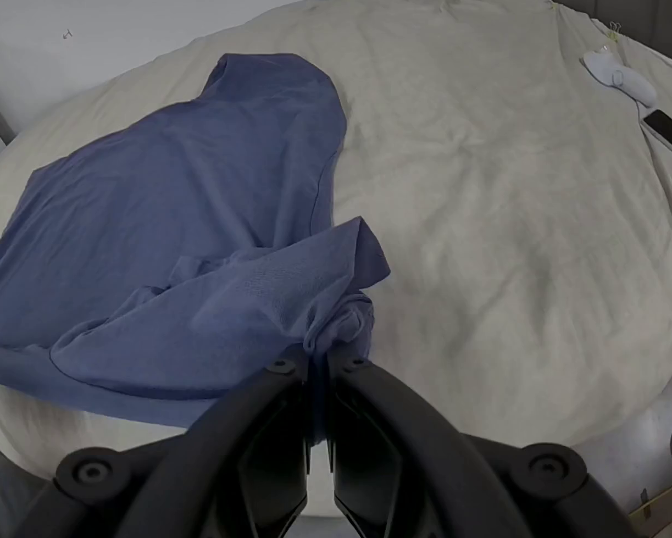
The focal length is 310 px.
farther target (the point at <178, 88>, the point at <76, 70>): The point at <76, 70>
distance between the point at <490, 131> and the point at <178, 88>: 57.4 centimetres
the point at <392, 275> camera depth: 22.0 centimetres
the point at <154, 118> camera range: 37.8 centimetres
the point at <392, 275> ↔ the point at <493, 398> distance: 10.8 centimetres
deeper object, the point at <490, 131> vs the point at <493, 398>: The point at <490, 131>
the point at <322, 87> distance from viewpoint: 35.0 centimetres
